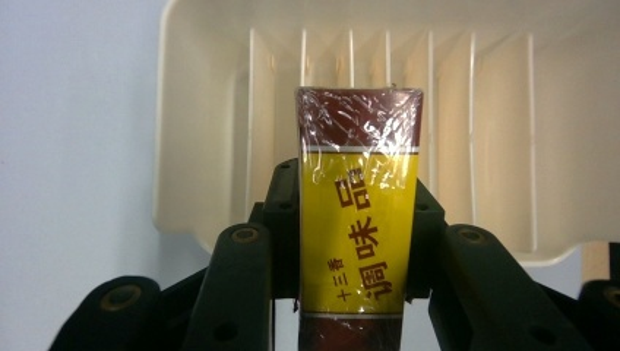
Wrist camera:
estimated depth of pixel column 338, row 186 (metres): 0.074
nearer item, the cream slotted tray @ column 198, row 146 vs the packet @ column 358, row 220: packet
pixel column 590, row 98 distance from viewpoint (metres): 0.176
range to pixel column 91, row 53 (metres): 0.252
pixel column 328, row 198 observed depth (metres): 0.074
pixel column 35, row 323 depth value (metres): 0.240
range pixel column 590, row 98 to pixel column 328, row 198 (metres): 0.190
